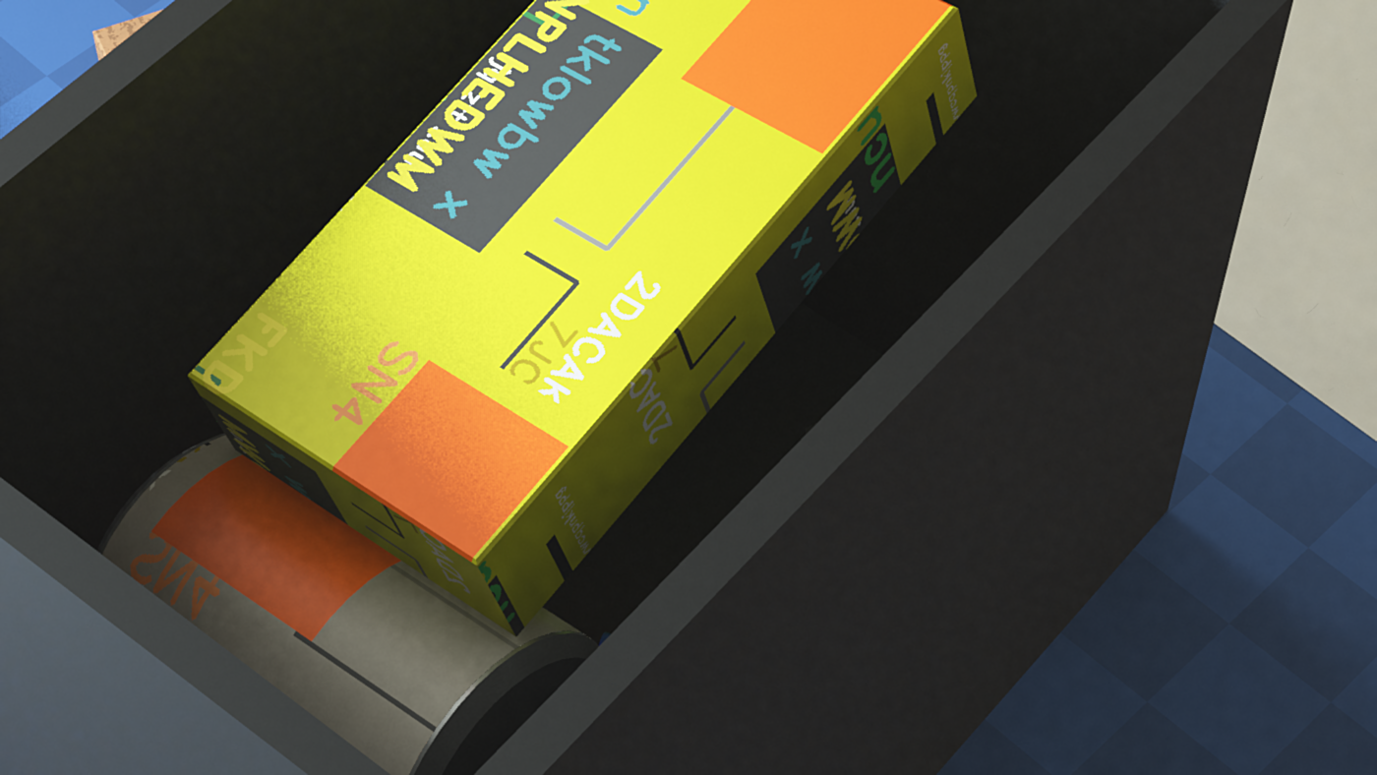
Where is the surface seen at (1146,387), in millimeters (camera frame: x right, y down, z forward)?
(120, 0, 808)

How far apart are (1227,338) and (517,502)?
34.6 cm

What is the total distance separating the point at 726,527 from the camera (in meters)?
0.633

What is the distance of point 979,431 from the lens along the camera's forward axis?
709 mm

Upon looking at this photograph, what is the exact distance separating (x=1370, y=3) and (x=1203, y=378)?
40.08 inches

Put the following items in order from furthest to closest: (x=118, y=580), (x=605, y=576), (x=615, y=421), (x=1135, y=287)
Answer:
(x=605, y=576), (x=1135, y=287), (x=615, y=421), (x=118, y=580)

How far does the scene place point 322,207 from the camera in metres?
0.803

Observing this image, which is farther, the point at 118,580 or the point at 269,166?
the point at 269,166

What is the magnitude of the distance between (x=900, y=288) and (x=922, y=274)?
0.014 meters

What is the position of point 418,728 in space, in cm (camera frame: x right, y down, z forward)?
(-5.9, 7.4, 66.9)

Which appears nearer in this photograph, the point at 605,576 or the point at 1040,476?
the point at 1040,476

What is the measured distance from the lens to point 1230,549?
2.932 ft

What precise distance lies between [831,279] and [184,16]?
26.7 centimetres

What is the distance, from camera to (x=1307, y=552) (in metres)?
0.893

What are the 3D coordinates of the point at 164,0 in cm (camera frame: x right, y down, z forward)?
(-17.3, -12.8, 101.6)

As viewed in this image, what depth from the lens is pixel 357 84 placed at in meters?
0.784

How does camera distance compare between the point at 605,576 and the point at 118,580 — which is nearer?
the point at 118,580

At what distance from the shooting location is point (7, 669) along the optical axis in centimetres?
69.0

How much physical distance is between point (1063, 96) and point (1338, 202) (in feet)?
3.417

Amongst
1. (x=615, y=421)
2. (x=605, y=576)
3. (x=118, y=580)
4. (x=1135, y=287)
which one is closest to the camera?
(x=118, y=580)

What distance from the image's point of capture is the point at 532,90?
2.361 feet

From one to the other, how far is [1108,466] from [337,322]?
0.759ft

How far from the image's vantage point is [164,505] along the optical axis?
71.3 centimetres
